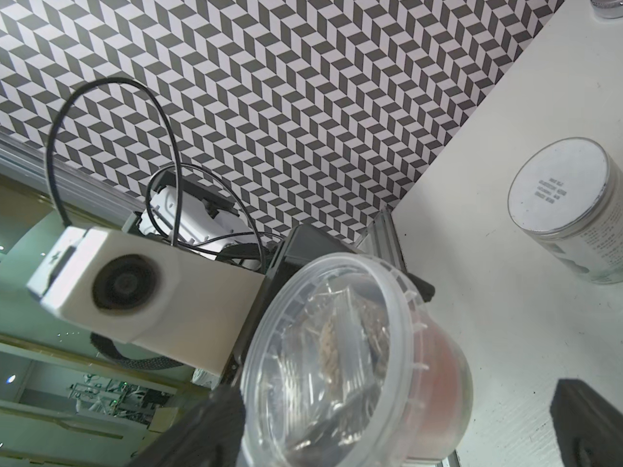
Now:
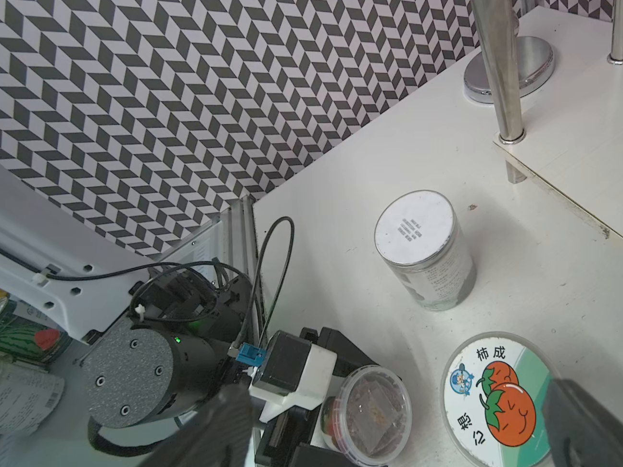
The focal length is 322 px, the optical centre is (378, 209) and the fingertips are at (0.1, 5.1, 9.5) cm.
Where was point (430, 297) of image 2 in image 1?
[596, 267]
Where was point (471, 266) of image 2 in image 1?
out of view
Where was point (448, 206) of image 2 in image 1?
[596, 148]
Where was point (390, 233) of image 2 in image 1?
[527, 200]
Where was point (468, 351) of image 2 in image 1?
out of view
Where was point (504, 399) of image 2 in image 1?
out of view
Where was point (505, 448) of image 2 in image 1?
out of view
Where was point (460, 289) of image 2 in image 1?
out of view
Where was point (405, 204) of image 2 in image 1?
[539, 163]
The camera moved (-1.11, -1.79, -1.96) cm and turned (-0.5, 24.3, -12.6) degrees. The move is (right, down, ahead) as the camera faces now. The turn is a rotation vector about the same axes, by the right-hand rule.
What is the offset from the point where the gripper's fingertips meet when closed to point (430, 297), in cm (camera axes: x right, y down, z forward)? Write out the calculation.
Match in image 1: (596, 267)
Lens distortion: small, but non-square pixels can throw off triangulation
Depth by eye ≈ 33.2 cm
Right of the camera ≈ 5.3 cm
Down from the camera ≈ 8.5 cm
From the fingertips = (right, down, depth) - fingertips = (5.3, 8.5, 33.2) - (0.1, 5.1, 9.5) = (5.2, 3.4, 23.7) cm
Between the fingers? no
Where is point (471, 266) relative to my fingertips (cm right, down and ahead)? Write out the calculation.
Match in image 1: out of view, so can't triangulate
Depth by eye ≈ 34.4 cm
Right of the camera ≈ 9.9 cm
Down from the camera ≈ 5.7 cm
From the fingertips = (right, down, depth) - fingertips = (9.9, 5.7, 34.4) - (0.1, 5.1, 9.5) = (9.8, 0.6, 24.9) cm
Between the fingers? no
